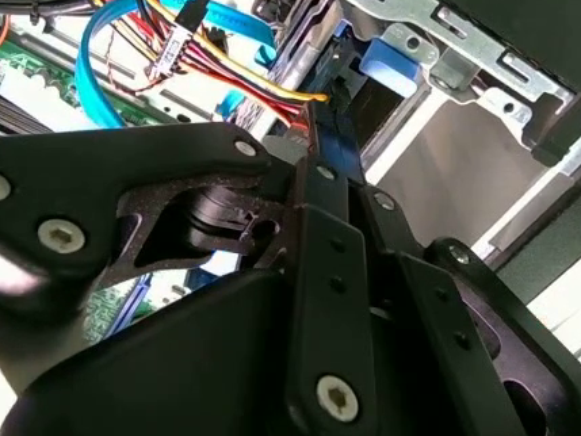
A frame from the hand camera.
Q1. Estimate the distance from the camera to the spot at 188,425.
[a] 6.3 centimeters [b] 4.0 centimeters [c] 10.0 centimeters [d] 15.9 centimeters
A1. [a] 6.3 centimeters

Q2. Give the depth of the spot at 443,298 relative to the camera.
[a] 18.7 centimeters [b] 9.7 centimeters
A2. [b] 9.7 centimeters

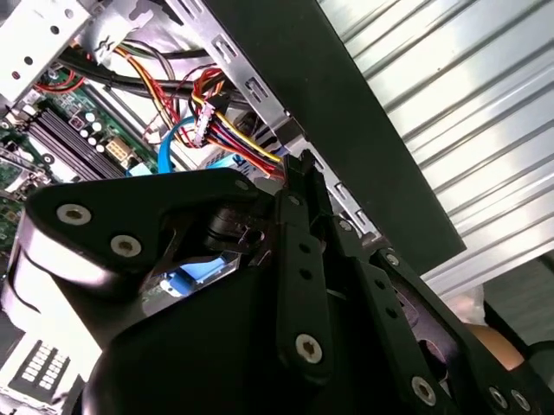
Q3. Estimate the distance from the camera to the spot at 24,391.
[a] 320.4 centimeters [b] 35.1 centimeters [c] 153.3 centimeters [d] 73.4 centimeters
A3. [b] 35.1 centimeters

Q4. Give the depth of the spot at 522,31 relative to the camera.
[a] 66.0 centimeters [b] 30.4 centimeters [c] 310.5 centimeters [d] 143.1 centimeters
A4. [b] 30.4 centimeters

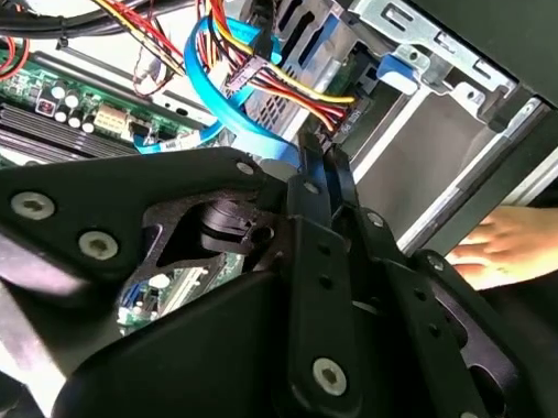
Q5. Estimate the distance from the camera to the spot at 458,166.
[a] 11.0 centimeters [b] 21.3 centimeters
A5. [b] 21.3 centimeters

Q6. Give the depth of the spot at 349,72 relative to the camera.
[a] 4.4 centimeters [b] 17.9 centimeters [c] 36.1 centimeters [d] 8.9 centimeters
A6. [b] 17.9 centimeters

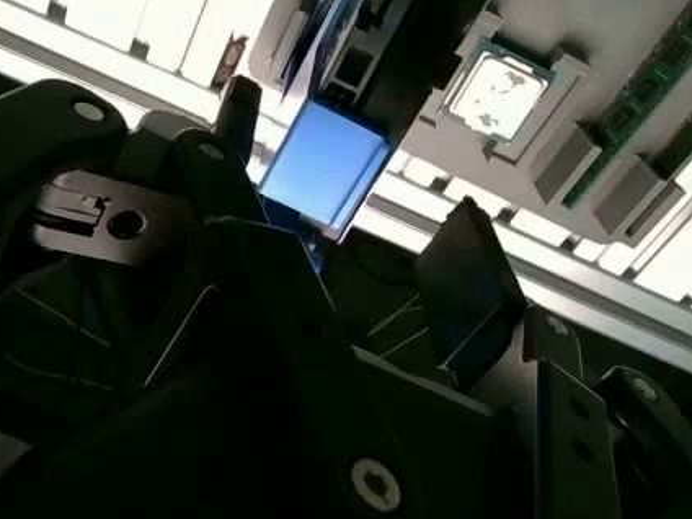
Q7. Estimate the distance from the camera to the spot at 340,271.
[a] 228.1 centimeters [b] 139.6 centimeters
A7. [b] 139.6 centimeters

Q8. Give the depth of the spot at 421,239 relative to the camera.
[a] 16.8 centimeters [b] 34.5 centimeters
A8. [b] 34.5 centimeters

